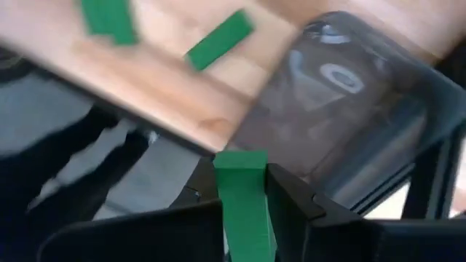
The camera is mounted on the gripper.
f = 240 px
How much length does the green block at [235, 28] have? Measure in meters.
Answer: 0.075 metres
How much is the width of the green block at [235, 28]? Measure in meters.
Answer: 0.024 metres
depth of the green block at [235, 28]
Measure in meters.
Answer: 0.231 metres
